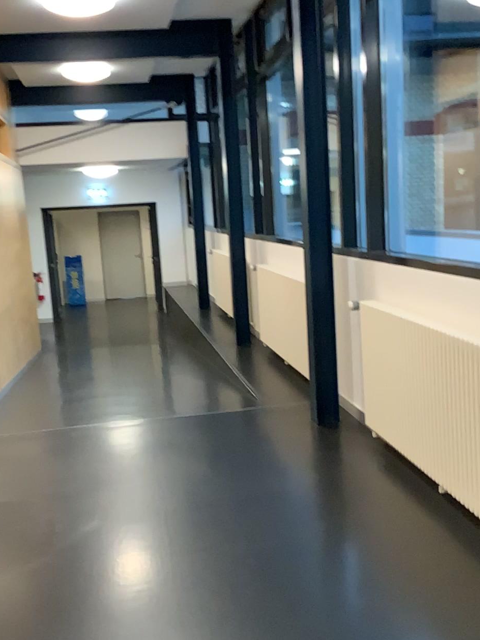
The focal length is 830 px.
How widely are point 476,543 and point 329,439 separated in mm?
1603

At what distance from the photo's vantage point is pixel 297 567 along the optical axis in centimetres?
323

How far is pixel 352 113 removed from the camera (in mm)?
5012

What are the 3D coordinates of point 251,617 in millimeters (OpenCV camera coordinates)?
(40, 1039, 2862)

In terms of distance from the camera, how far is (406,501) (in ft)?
12.6

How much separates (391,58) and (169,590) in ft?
10.8

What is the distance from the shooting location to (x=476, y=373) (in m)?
3.23

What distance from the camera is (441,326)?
359 centimetres

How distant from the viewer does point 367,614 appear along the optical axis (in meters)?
2.82

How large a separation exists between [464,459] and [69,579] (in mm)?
1692

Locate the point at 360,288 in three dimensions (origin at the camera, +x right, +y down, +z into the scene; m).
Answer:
(0.72, -0.19, 4.93)

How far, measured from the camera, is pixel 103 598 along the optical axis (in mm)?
3076

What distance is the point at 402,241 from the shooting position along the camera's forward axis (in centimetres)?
481

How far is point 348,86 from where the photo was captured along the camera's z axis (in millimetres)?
5007

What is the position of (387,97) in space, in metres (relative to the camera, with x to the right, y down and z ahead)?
(0.86, -1.30, 4.83)
